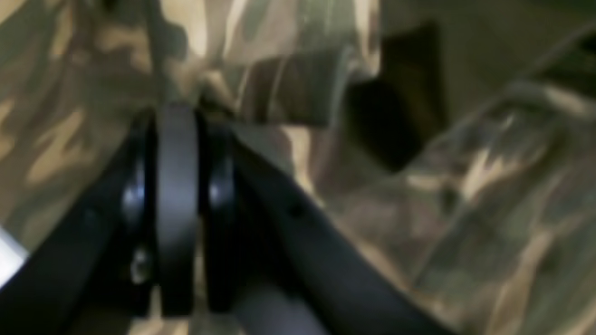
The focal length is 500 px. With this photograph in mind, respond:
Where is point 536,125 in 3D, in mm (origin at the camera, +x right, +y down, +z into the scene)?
(108, -20, 261)

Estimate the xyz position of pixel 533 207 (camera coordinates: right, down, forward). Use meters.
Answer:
(0.108, 0.019, 0.264)

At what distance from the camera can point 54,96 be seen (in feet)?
0.702

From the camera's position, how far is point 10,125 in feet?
0.690

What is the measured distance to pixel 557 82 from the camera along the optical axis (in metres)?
0.259

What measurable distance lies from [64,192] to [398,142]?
0.155 metres

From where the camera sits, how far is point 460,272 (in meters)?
0.256

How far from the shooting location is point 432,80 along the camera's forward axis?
0.782 feet

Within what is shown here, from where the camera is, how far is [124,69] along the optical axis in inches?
8.65

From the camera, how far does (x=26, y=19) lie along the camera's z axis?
0.686 ft

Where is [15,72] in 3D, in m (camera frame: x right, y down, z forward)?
(-0.132, -0.044, 0.210)

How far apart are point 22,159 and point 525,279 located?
9.56 inches

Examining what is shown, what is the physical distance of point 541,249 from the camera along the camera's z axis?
0.264m

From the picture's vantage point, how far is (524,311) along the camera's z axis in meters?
0.260
